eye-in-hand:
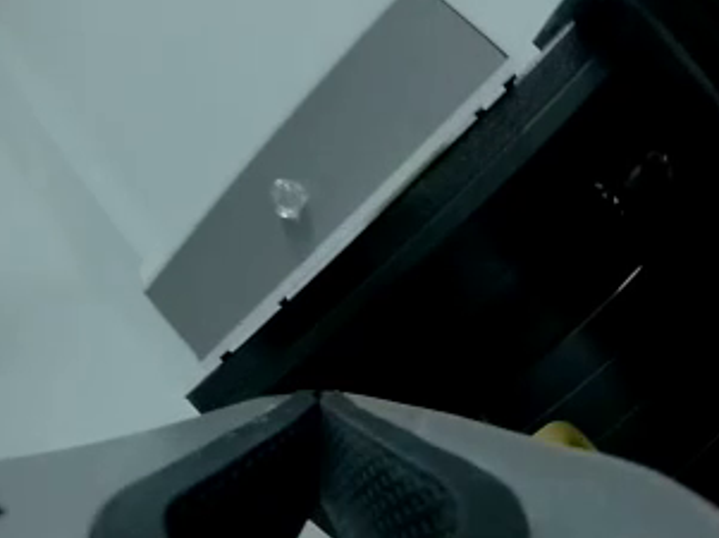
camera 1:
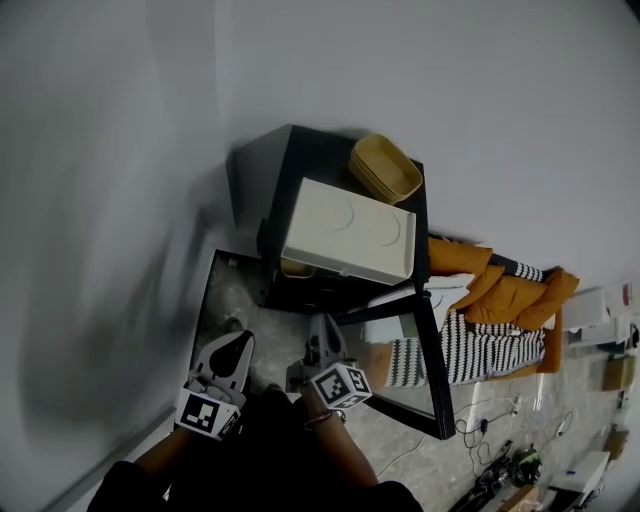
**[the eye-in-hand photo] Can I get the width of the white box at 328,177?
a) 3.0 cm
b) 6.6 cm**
b

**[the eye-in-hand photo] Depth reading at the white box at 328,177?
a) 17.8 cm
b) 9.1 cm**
a

